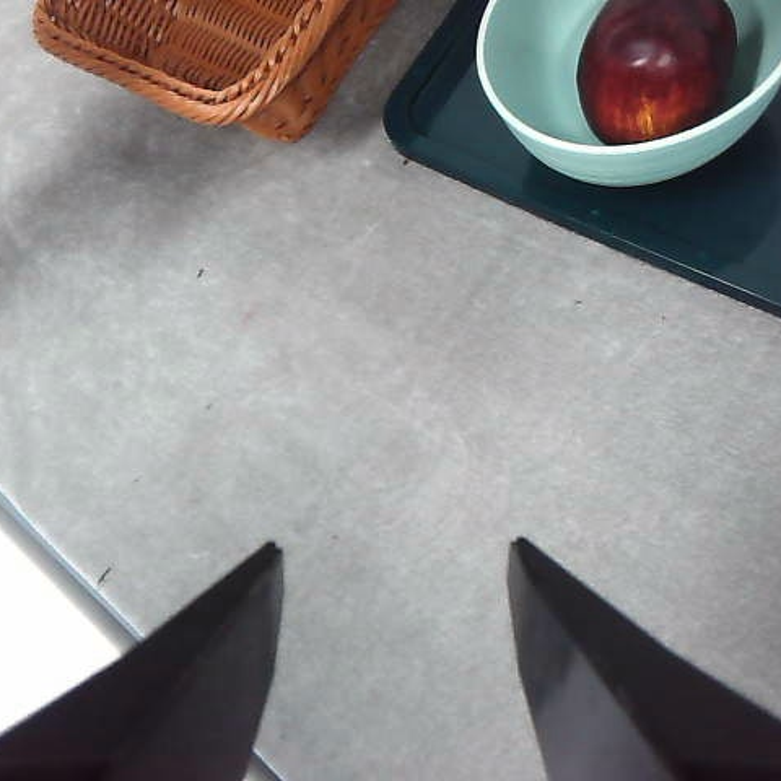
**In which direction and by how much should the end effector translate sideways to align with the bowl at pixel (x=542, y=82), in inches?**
2.6 inches right

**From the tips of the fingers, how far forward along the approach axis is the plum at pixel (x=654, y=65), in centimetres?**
Approx. 19.2 centimetres

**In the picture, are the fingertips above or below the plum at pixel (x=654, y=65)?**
Below

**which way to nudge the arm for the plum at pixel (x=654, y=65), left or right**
Right

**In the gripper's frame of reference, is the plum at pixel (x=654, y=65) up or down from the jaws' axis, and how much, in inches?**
3.3 inches up

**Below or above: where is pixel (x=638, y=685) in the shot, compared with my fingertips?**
Below

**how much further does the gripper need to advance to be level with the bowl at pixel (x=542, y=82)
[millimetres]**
Approx. 248 millimetres

